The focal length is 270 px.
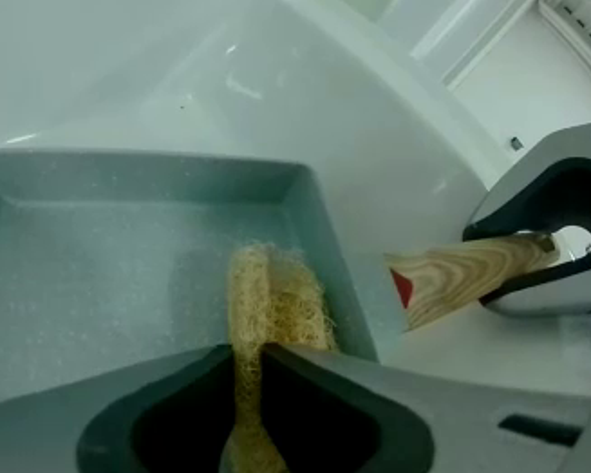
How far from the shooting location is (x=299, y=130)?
0.693ft

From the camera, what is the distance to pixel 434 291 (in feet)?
0.428

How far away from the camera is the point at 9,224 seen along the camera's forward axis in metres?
0.094

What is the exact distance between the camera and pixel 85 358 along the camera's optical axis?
92mm

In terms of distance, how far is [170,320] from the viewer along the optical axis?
0.118 m

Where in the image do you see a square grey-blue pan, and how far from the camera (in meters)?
[96, 275], 0.110 meters

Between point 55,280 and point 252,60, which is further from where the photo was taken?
point 252,60

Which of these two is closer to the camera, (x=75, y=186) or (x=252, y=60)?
(x=75, y=186)

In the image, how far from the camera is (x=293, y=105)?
206mm

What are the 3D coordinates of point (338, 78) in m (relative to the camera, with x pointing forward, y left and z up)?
(0.192, -0.037, 0.120)

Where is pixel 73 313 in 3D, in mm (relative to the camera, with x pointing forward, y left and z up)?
(97, 99, -38)

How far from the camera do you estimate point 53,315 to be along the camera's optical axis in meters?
0.092

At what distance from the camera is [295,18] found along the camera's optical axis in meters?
0.185

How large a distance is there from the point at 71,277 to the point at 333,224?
133mm

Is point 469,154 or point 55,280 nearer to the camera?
point 55,280

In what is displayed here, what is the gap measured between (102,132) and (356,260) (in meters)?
0.182

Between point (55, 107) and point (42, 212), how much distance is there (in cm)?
7.4

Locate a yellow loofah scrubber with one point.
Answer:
(270, 322)

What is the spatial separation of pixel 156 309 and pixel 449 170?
0.678 feet
